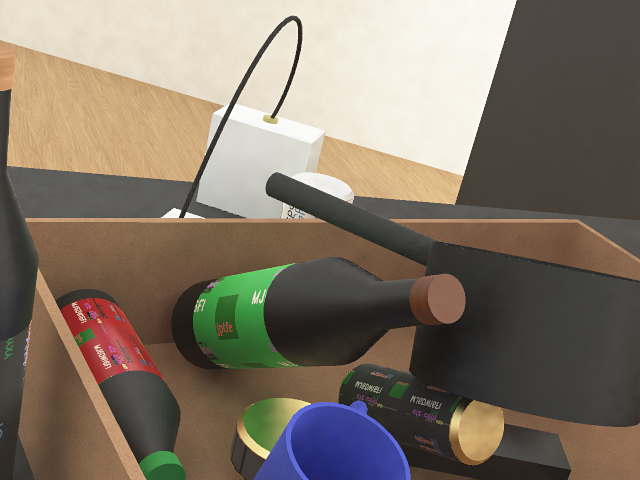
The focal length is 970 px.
Operator: How far apart are the spot at pixel <182, 175> and the mug at <335, 447> in real space, point to point?
[A] 33.8 cm
[B] 130.1 cm
[C] 66.3 cm
[D] 255.0 cm
Robot: [D]
Operator: How far apart are the bottle at <304, 314> and the can at <425, 413> in real space, point to point?
[A] 11.6 cm
[B] 23.7 cm
Robot: [A]
Operator: How far apart are the spot at pixel <215, 105> and the pot at <511, 322> in real space, point to point?
[A] 334.4 cm
[B] 583.6 cm
[C] 1018.5 cm
Robot: [A]
Operator: How far apart are the spot at pixel <513, 242> and the spot at pixel <636, 177> in real space, point to point?
[A] 110.8 cm
[B] 24.8 cm
[C] 52.4 cm
Robot: [A]
